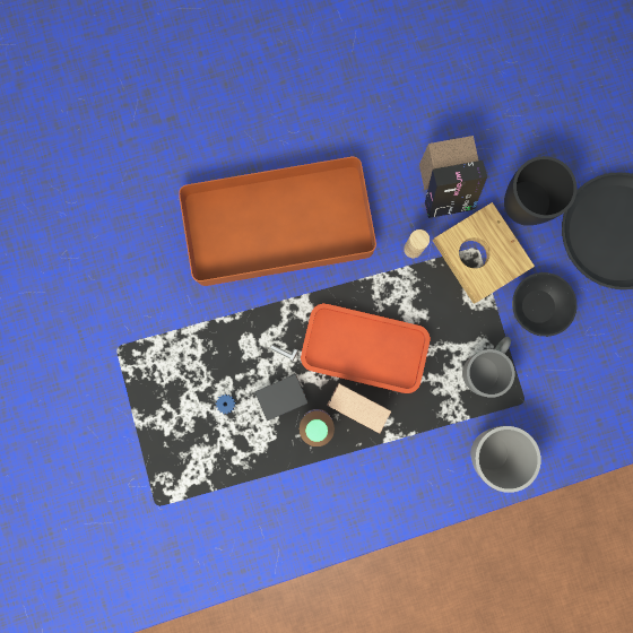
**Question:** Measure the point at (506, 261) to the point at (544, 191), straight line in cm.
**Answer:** 14

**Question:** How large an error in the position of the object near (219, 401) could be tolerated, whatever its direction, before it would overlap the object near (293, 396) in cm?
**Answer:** 3

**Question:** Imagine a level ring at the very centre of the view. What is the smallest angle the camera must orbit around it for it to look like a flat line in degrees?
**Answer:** 84

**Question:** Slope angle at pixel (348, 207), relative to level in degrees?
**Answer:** 0

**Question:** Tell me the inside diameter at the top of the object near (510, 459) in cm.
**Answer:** 8

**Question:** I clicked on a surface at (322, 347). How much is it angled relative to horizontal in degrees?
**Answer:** 0

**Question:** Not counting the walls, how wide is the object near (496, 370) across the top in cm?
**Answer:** 6

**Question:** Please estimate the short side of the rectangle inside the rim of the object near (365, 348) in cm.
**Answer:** 9

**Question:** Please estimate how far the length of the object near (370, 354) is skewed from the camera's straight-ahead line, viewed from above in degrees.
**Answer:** 75

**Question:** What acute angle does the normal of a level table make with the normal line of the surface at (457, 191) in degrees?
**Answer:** 78

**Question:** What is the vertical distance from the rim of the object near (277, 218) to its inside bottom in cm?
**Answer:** 5

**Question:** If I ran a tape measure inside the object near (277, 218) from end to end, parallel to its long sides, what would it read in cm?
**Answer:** 29

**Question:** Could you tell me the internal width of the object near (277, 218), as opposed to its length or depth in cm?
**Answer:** 15

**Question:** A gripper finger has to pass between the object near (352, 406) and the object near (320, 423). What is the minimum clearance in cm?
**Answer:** 1

